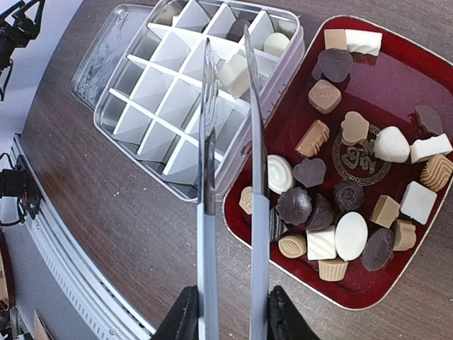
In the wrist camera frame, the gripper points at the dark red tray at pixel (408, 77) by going up.
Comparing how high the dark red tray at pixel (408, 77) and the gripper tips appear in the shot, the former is higher.
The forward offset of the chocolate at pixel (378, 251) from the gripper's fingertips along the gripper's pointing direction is 5.6 cm.
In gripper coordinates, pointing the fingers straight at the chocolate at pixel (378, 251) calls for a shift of 11.6 cm right and 3.7 cm down.
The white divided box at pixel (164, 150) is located 17.2 cm from the end effector's fingertips.
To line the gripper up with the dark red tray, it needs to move 16.7 cm right.
